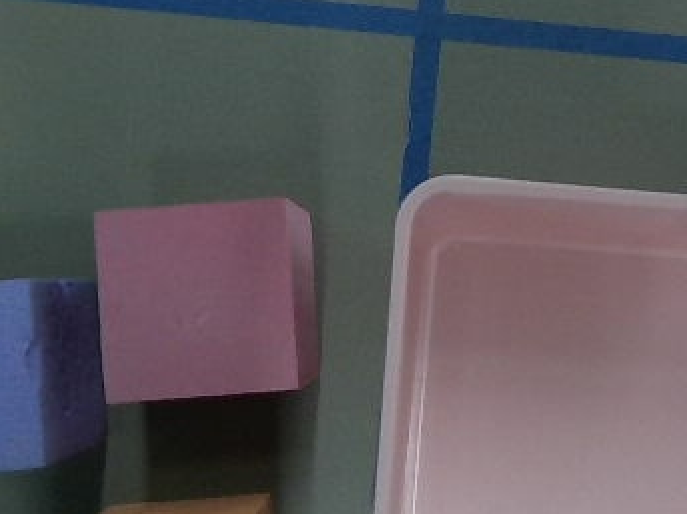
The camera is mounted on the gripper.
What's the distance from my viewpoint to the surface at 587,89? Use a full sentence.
Along the camera's viewing axis, the surface at 587,89 is 34.6 cm out.

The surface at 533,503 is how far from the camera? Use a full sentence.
The surface at 533,503 appears at a camera distance of 34.2 cm.

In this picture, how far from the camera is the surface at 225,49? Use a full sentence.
The surface at 225,49 appears at a camera distance of 35.7 cm.

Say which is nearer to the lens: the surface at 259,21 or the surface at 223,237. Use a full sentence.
Looking at the surface at 259,21 and the surface at 223,237, the camera sits closer to the surface at 223,237.

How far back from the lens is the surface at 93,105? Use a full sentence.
Measured from the camera, the surface at 93,105 is 36.0 cm away.

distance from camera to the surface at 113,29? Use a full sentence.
From the lens, the surface at 113,29 is about 36.1 cm away.

